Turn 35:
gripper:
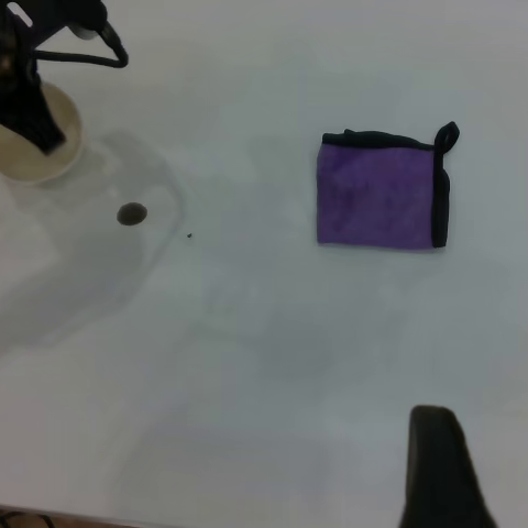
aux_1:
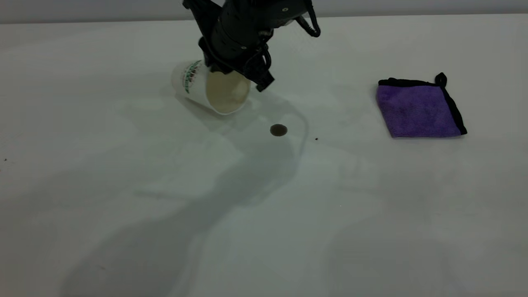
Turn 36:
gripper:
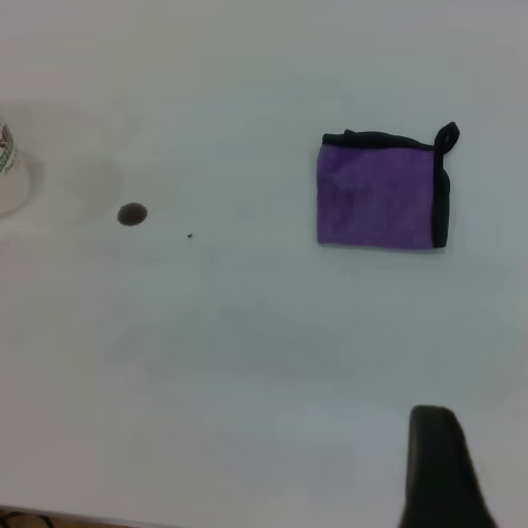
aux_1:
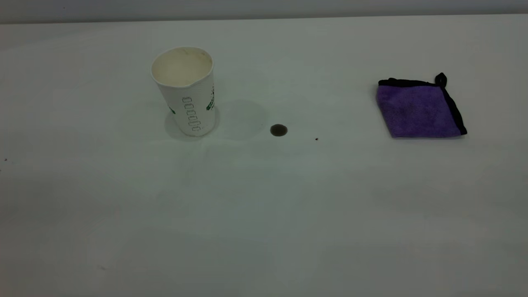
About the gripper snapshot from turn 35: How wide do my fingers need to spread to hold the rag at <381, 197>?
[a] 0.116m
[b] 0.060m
a
